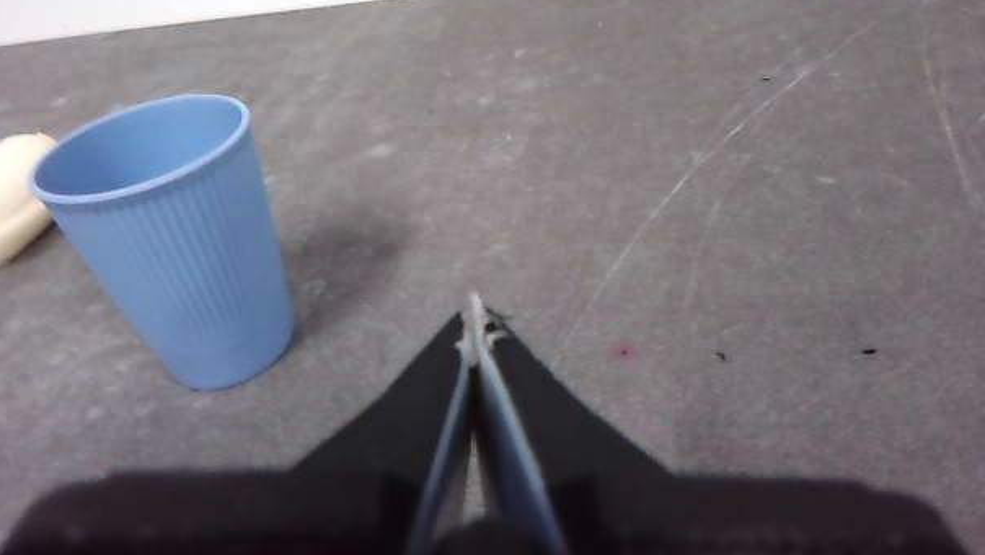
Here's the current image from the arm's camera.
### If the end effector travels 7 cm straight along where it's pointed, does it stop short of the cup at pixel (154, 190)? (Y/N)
Y.

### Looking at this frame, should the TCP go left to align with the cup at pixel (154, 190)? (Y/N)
Y.

